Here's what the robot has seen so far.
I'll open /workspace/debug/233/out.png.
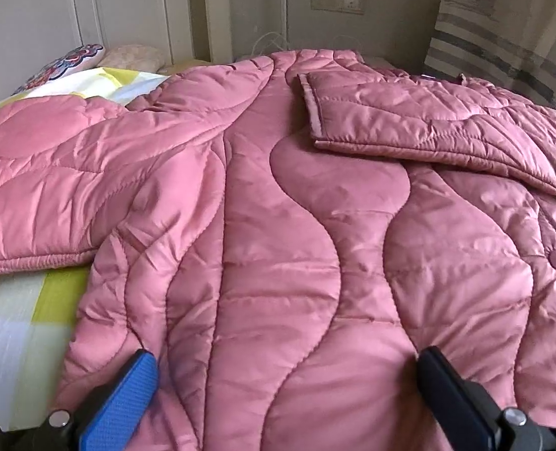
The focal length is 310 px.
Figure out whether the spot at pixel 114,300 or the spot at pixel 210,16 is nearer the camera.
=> the spot at pixel 114,300
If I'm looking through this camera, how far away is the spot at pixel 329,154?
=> approx. 6.7 inches
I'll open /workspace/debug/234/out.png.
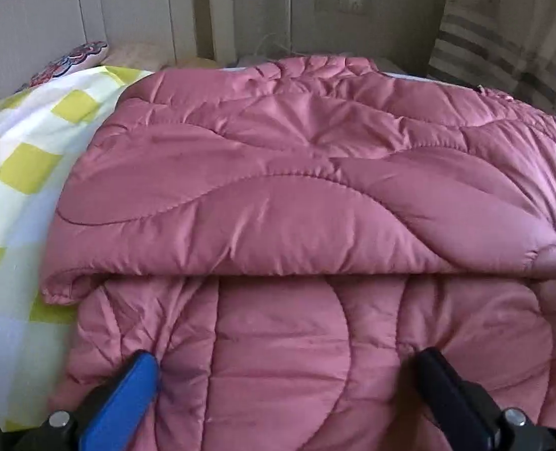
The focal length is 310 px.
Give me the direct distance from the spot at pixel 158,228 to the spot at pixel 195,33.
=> approx. 41.3 inches
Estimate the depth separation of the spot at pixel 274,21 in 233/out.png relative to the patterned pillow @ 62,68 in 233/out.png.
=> approx. 9.1 inches
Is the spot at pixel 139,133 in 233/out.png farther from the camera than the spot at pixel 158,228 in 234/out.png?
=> yes
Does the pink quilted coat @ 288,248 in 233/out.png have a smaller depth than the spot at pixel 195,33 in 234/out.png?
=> yes
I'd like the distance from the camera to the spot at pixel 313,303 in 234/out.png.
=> approx. 4.4 inches
